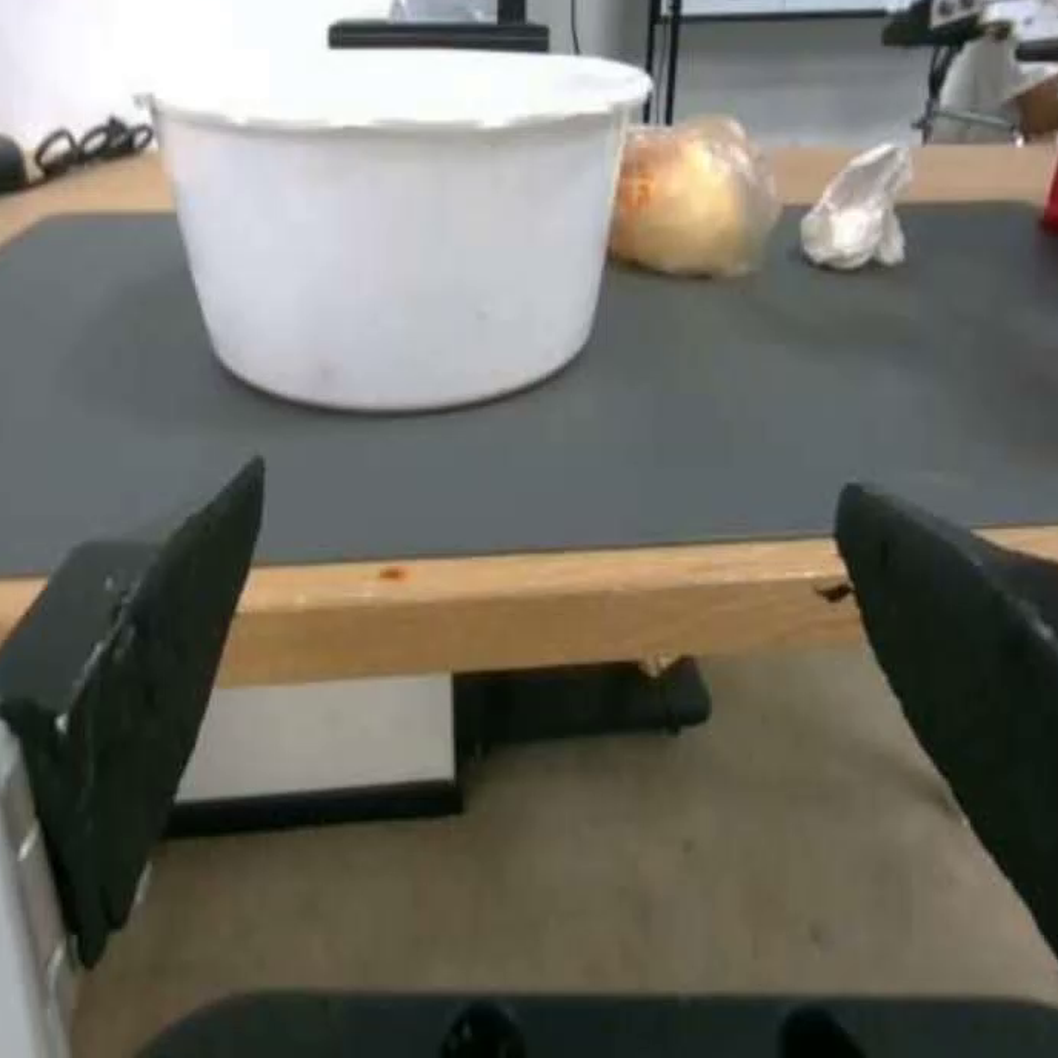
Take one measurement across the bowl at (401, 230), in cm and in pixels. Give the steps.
Real size ~ 18.3 cm
Edges: (180, 230), (608, 230)
Size in pixels = 608 - 180 = 428 px
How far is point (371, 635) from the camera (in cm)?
24.4
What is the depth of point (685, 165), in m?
0.437
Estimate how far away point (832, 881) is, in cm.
107.2
